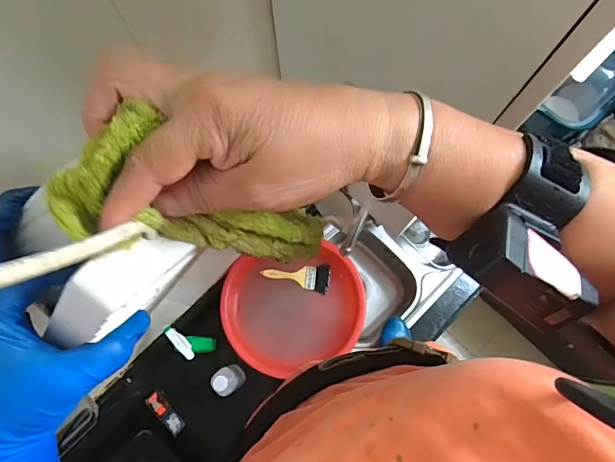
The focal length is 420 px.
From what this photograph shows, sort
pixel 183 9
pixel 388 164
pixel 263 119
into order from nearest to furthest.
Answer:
pixel 263 119 < pixel 388 164 < pixel 183 9

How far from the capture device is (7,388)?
197 millimetres

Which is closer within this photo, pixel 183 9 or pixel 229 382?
pixel 183 9

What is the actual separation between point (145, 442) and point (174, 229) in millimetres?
1136

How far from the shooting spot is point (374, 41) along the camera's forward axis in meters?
0.438

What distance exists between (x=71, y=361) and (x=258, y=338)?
1032mm

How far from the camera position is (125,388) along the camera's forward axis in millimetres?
1118

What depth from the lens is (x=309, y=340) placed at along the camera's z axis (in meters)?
1.214

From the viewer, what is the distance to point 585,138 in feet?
4.239

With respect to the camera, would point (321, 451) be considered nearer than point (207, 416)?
Yes

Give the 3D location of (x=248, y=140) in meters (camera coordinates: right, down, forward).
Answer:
(-0.024, -0.036, 0.166)

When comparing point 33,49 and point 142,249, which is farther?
point 33,49

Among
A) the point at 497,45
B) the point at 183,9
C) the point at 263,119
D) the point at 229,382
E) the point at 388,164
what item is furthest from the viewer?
the point at 229,382

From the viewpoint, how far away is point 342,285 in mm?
1182

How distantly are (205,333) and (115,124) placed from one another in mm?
1049

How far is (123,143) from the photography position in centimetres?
17.1

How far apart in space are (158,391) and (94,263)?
1.097 meters

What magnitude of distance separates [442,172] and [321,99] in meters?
0.066

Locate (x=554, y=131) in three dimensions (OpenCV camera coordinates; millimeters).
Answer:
(714, -287, 1207)

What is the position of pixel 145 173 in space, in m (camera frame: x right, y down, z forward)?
(-0.065, -0.023, 0.167)

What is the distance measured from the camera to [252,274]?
3.859ft

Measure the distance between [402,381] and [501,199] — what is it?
107 mm

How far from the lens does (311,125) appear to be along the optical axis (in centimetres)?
16.9
